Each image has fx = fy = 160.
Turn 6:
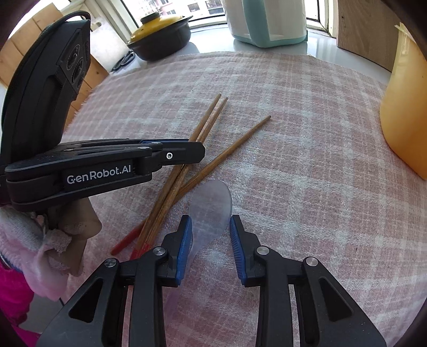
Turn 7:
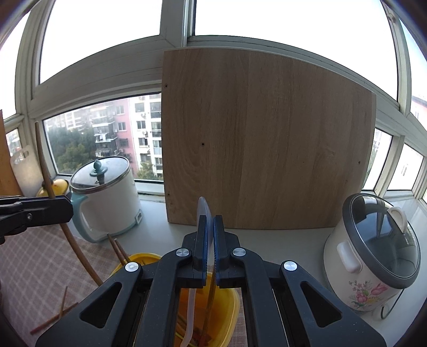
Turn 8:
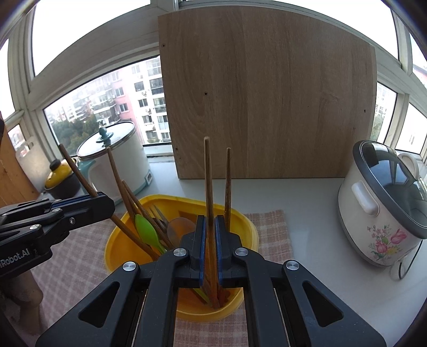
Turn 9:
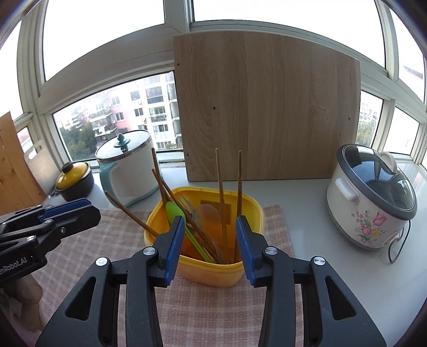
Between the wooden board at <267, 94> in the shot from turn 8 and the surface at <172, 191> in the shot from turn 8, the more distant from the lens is the surface at <172, 191> in the shot from turn 8.
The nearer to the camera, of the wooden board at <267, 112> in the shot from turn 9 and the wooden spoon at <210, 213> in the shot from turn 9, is the wooden spoon.
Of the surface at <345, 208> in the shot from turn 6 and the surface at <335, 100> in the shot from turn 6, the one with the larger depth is the surface at <335, 100> in the shot from turn 6.
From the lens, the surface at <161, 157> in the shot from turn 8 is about 51 centimetres away.
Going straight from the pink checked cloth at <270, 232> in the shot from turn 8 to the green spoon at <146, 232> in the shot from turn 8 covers 22 centimetres.
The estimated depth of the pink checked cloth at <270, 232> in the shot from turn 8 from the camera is 28 centimetres.
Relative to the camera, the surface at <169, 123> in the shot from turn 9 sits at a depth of 53 centimetres.
